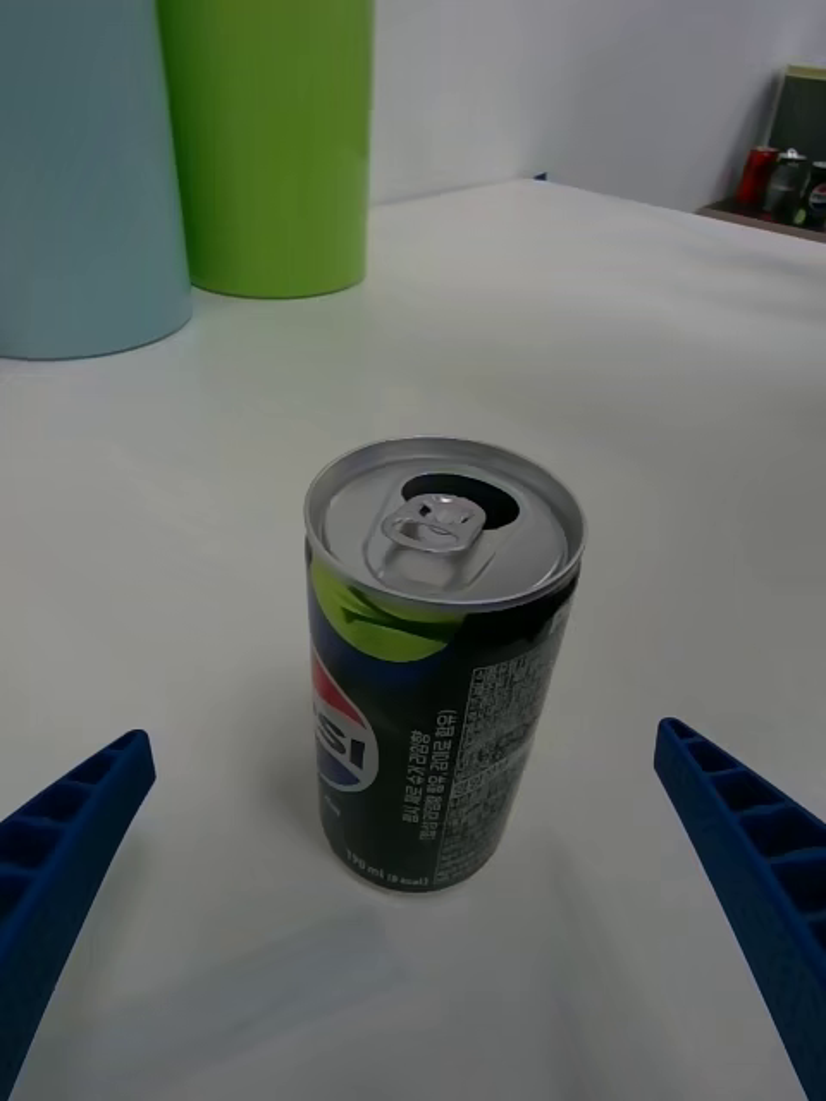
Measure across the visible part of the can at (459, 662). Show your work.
Actual size ≈ 4.8 cm
Opposite edges: (313, 669), (555, 659)
Size in pixels = √((555 - 313)² + (669 - 659)²) = 242 px
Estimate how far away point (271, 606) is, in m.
0.247
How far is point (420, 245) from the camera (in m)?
0.625
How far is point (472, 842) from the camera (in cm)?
16.0
